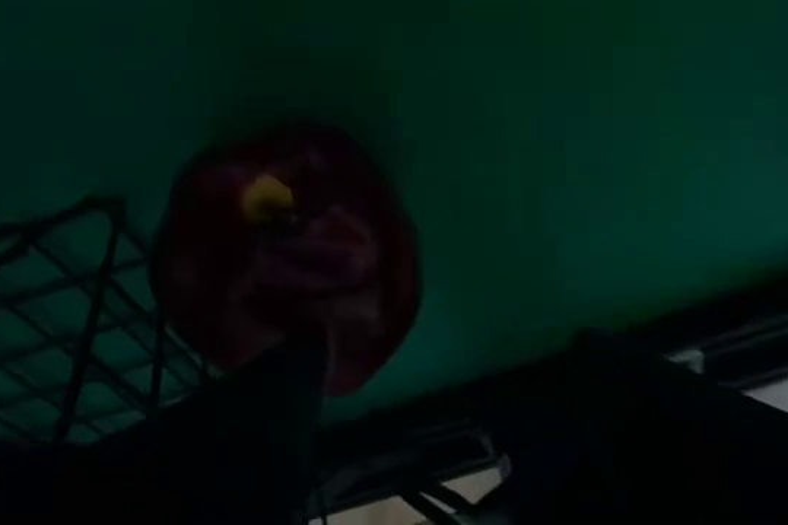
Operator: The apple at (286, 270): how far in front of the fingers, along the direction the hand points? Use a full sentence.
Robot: The forward offset of the apple at (286, 270) from the gripper's fingertips along the gripper's pointing direction is 0.010 metres.
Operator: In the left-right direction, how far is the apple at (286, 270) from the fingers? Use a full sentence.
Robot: Seen from the wrist camera, the apple at (286, 270) is offset from the fingertips by 0.039 metres to the left.
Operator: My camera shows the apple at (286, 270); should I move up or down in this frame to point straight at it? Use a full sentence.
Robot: To point straight at the apple at (286, 270), the robot's hand shifts in its camera picture up.
